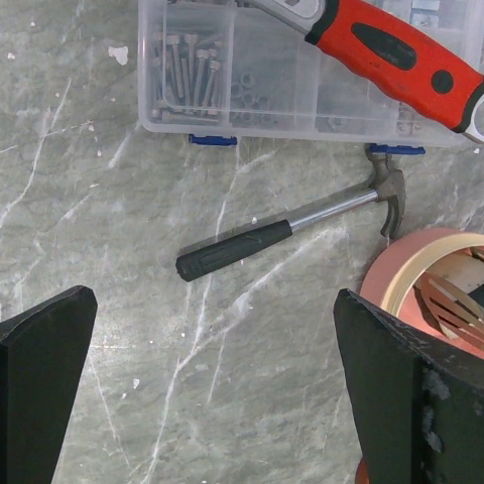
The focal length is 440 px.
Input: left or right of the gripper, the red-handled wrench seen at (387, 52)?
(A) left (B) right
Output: (B)
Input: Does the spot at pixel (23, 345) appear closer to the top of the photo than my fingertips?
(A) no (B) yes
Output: (A)
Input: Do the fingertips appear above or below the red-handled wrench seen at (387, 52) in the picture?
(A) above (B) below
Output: (B)
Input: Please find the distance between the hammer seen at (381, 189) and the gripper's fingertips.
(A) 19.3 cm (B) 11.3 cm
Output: (A)
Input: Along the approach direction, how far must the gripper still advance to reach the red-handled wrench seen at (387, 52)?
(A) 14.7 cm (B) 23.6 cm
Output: (A)
